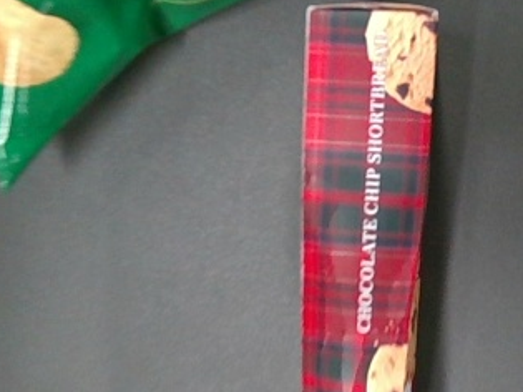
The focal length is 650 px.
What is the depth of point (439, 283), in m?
0.29
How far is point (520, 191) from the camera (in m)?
0.28
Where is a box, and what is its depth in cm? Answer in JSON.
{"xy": [367, 236], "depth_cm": 20.1}
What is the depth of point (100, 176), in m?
0.29
